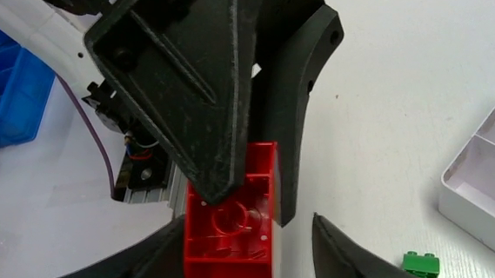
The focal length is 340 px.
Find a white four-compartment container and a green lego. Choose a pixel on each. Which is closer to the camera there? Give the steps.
White four-compartment container: at (491, 195), depth ≈ 35.3 cm
Green lego: at (424, 267), depth ≈ 31.3 cm
Compare the depths: 31.3 < 35.3
Closer: green lego
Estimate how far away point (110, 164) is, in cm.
59.1
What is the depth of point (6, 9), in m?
0.365
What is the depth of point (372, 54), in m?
0.510
